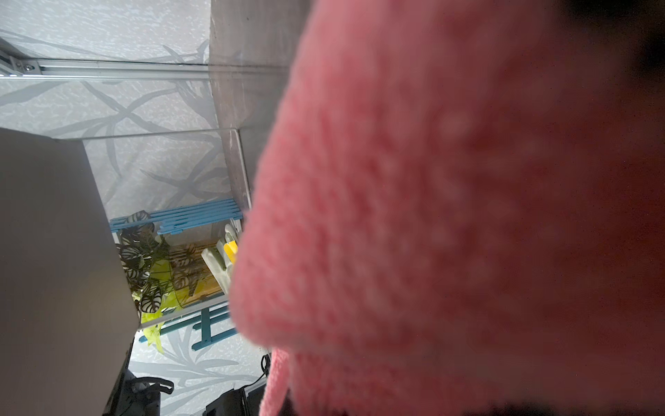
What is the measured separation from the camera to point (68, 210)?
0.196 m

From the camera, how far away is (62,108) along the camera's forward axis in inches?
22.18

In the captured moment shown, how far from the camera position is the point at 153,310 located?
1.601 feet

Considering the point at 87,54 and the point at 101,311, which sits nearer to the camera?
the point at 101,311

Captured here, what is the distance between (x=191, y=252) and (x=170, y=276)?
77mm

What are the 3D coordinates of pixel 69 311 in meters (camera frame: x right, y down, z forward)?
(-0.191, 0.071, 0.173)

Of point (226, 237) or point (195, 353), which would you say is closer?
point (226, 237)

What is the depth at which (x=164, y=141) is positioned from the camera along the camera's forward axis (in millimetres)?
663

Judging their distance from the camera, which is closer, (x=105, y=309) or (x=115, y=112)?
(x=105, y=309)

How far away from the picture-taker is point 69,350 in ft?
0.544

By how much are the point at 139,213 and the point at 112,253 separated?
41.2 cm

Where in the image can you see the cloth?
(449,216)

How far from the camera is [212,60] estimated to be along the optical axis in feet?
1.622

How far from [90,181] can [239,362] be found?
851 mm

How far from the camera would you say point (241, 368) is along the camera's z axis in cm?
88.2

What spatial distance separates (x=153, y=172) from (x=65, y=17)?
0.335m

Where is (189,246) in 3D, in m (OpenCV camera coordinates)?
(-0.385, 0.098, 0.662)

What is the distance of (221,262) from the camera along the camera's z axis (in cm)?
61.2
